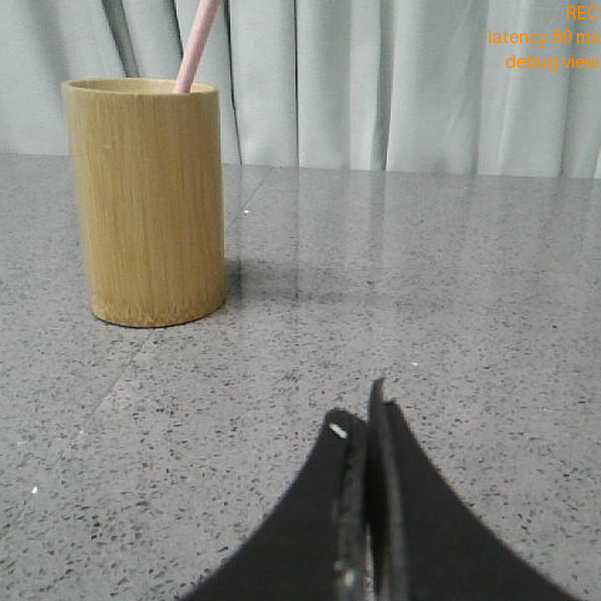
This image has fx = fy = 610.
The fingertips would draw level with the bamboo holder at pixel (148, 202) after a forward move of 23 cm.
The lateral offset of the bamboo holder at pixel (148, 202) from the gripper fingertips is 11 cm left.
